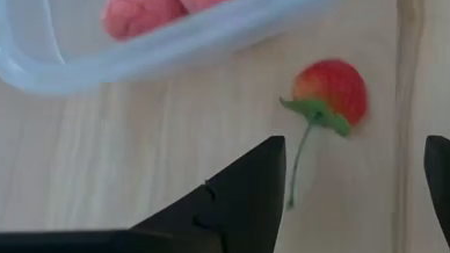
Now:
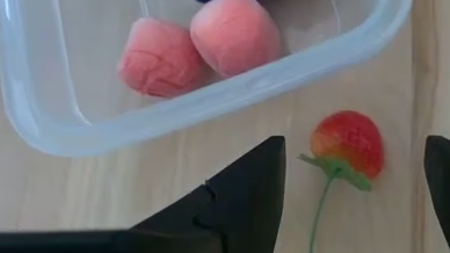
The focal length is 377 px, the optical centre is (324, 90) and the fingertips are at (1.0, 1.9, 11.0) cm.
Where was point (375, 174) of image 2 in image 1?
[356, 119]
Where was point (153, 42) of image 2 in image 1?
out of view
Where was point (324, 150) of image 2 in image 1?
[305, 95]
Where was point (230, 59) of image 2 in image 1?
[209, 3]
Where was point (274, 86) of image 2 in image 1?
[250, 19]
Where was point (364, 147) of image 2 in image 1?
[346, 93]
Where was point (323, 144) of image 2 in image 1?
[304, 90]
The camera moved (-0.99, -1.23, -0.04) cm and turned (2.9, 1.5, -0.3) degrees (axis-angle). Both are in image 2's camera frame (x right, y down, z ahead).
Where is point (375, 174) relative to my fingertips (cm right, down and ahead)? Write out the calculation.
Match in image 1: (356, 119)
Lens distortion: small
Corrected for the turn = (356, 119) rotated by (-2.9, -1.5, 0.3) degrees = (346, 138)
Disparity in y = 138 - 174 = -36 px
Pixels from centre = 138 - 90 = 48 px
Depth = (focal length · move down - pixels from centre · move ahead) / disparity = (377 · (-1.23) - 48 · (-0.04)) / (-36) = (-463.71 - (-1.92)) / (-36) = -461.79 / (-36) = 12.8 cm
Right of the camera = (x - centre x) · depth / focal length = (375 - 324) · 12.8 / 377 = 1.7 cm
Down from the camera = (y - centre y) · depth / focal length = (174 - 90) · 12.8 / 377 = 2.9 cm
From the fingertips = (right, down, depth) - fingertips = (1.7, 2.9, 12.8) - (1.0, 1.9, 11.0) = (0.7, 1.0, 1.8) cm
Between the fingers? maybe
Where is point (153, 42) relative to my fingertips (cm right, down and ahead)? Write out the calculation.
Match in image 1: out of view, so can't triangulate
Depth by eye ≈ 13.1 cm
Right of the camera = (x - centre x) · depth / focal length = (153 - 324) · 13.1 / 377 = -5.9 cm
Down from the camera = (y - centre y) · depth / focal length = (42 - 90) · 13.1 / 377 = -1.7 cm
From the fingertips = (right, down, depth) - fingertips = (-5.9, -1.7, 13.1) - (1.0, 1.9, 11.0) = (-6.9, -3.6, 2.1) cm
Between the fingers? no
